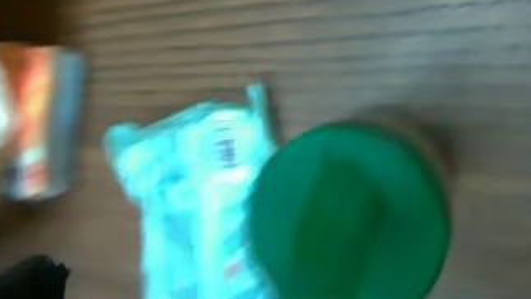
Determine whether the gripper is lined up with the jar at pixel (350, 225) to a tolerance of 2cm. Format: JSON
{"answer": false}
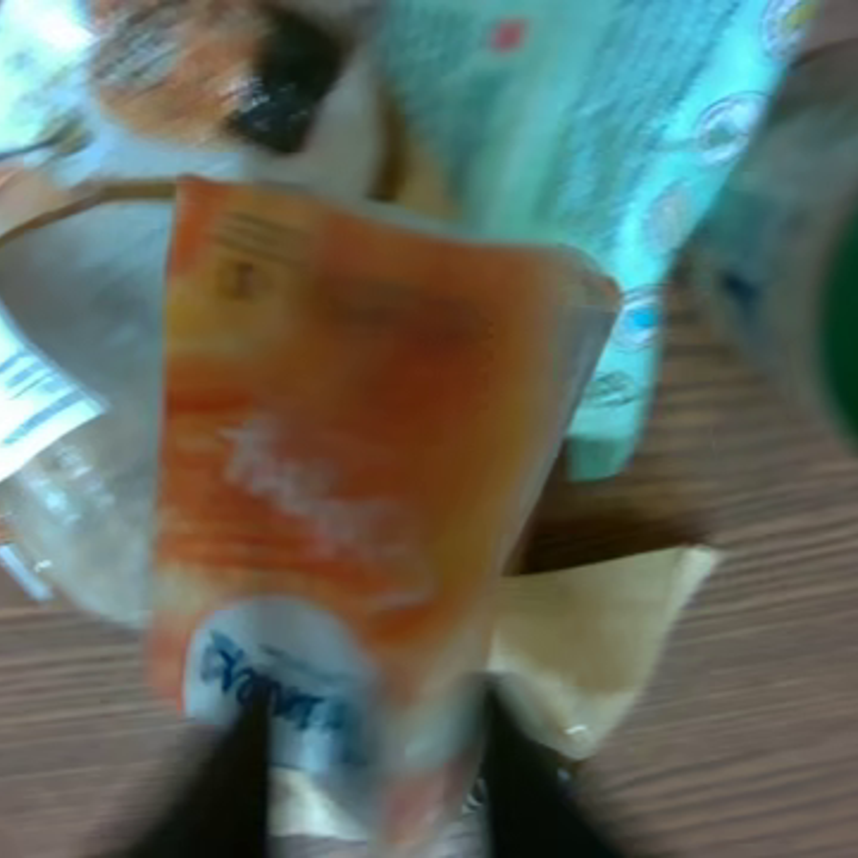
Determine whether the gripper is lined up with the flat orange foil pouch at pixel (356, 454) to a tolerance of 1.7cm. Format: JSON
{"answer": false}
